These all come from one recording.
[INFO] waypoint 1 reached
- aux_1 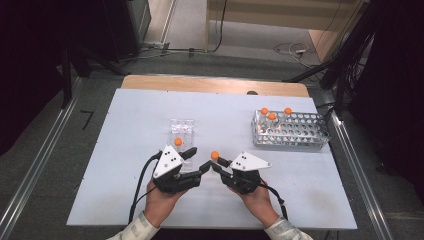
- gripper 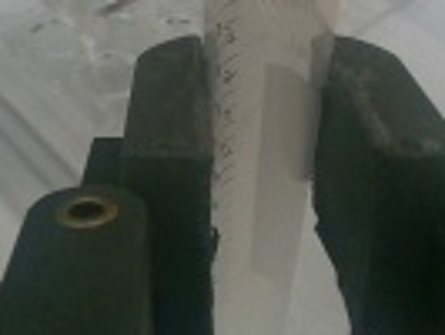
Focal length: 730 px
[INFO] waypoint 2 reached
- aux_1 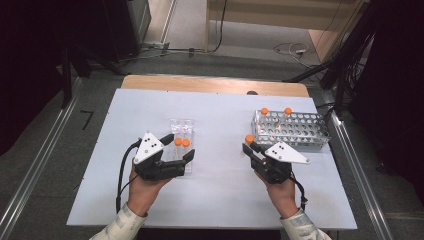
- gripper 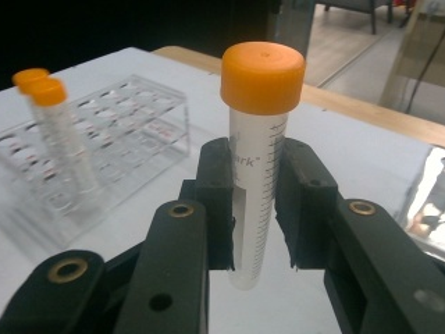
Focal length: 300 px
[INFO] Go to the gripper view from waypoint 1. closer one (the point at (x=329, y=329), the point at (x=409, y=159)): point at (x=409, y=159)
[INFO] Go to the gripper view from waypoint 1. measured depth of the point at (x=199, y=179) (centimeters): 7
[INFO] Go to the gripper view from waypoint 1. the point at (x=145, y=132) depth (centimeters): 7
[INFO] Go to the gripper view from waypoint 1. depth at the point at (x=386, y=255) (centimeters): 8
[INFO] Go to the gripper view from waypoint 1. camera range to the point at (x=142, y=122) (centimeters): 8
